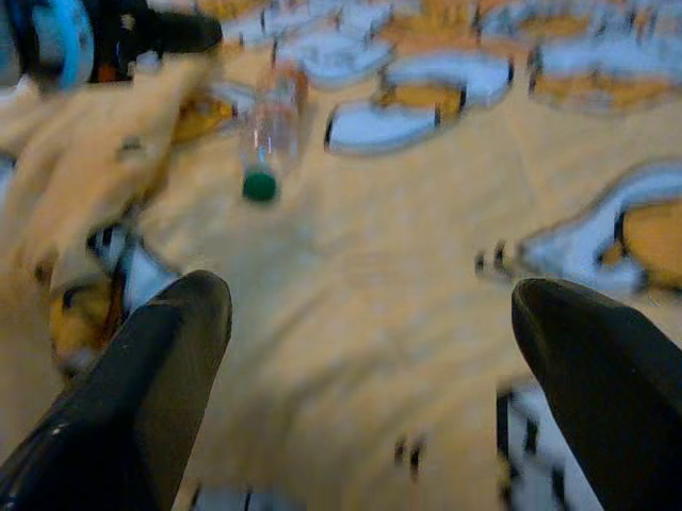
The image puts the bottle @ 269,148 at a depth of 402 millimeters.
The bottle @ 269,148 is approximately 52 millimeters in width.
